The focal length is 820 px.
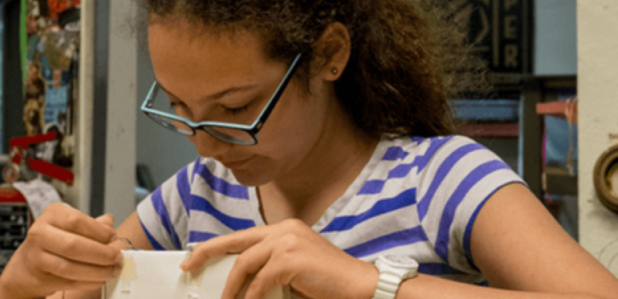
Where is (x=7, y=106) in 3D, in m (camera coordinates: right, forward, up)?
(-2.05, 5.72, 0.29)

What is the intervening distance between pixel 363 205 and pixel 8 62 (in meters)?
5.13

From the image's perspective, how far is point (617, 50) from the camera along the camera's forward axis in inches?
78.2

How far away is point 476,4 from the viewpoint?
4.35m

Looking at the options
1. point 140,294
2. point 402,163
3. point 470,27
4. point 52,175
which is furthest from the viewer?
point 470,27

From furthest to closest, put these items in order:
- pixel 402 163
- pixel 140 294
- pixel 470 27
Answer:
pixel 470 27
pixel 402 163
pixel 140 294

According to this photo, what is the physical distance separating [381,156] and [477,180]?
19 cm

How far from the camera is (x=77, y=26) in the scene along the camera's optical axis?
2253 millimetres

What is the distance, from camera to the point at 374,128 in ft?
3.95

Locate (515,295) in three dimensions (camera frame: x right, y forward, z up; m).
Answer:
(0.22, 0.85, -0.15)

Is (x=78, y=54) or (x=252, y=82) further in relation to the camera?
(x=78, y=54)

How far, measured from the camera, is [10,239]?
2.16 meters

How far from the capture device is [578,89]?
6.65ft

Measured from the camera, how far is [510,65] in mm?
4371

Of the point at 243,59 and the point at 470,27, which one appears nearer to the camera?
the point at 243,59

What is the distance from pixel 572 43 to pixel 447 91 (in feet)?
11.9

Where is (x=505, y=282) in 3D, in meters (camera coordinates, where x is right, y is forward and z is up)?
(0.23, 0.96, -0.16)

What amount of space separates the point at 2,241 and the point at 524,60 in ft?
9.94

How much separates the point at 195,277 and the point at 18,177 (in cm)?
153

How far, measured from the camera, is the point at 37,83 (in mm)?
2305

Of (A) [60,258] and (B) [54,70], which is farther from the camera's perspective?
(B) [54,70]

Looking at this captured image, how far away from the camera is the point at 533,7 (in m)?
4.58

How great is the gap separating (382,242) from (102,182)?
137 centimetres
